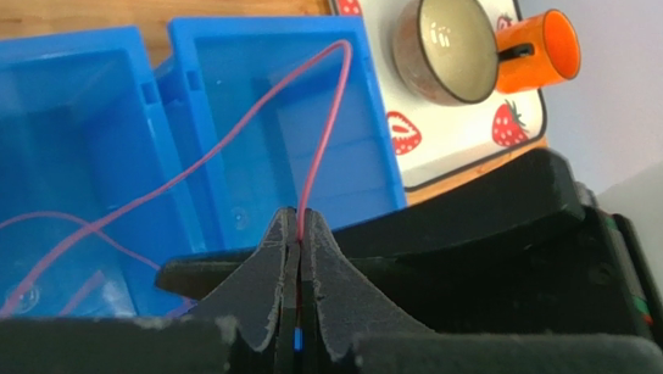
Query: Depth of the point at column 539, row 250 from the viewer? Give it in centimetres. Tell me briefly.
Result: The depth of the point at column 539, row 250 is 14.7 cm.
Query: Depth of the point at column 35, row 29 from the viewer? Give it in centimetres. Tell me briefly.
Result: The depth of the point at column 35, row 29 is 33.5 cm.
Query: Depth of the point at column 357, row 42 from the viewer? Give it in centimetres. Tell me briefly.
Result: The depth of the point at column 357, row 42 is 37.4 cm.
